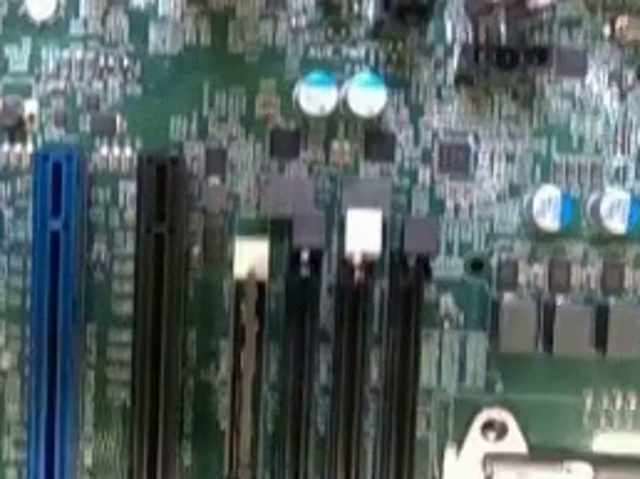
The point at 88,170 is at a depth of 19 cm.
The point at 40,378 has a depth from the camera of 19 cm.
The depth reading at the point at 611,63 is 20 cm.
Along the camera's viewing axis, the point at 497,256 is 20 cm out.
